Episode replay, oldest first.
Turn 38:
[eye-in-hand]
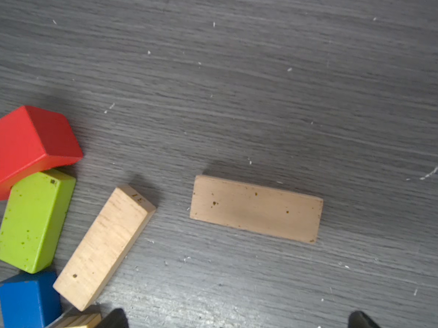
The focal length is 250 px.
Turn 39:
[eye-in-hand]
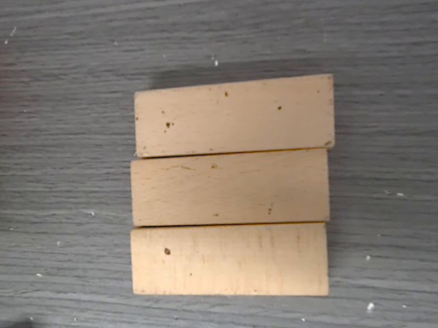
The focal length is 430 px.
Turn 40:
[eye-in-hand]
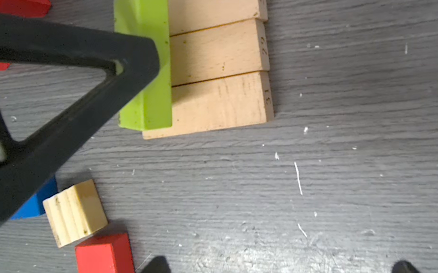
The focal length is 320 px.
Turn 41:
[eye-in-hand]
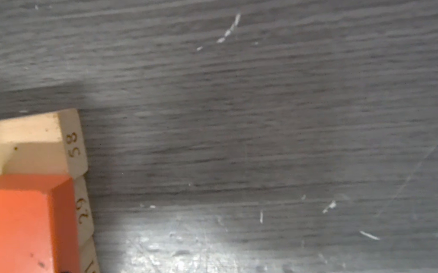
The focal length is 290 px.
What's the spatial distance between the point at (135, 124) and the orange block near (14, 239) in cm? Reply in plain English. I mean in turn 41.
They're about 5.2 centimetres apart.

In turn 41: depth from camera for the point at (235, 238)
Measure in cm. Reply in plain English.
The point at (235, 238) sits about 11.7 centimetres away.

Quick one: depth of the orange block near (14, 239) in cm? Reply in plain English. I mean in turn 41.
8.9 centimetres from the camera.

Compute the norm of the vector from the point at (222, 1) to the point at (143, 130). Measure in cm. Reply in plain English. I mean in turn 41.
Roughly 5.3 centimetres in a straight line.

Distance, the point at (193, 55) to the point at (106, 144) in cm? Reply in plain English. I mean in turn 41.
About 4.7 centimetres.

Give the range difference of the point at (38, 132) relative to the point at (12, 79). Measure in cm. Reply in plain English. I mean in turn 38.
Approximately -3.4 centimetres.

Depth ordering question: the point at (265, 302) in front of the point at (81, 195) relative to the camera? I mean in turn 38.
Yes

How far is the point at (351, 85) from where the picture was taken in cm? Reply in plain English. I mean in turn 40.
Roughly 14.7 centimetres from the viewpoint.

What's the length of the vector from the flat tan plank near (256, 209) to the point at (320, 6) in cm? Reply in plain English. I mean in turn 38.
Close to 11.5 centimetres.

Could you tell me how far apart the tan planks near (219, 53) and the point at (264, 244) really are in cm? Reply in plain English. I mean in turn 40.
approx 10.2 centimetres

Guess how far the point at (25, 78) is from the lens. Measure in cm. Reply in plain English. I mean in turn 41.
I'd estimate 10.9 centimetres.

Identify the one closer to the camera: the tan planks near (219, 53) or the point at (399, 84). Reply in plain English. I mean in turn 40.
The point at (399, 84) is closest.

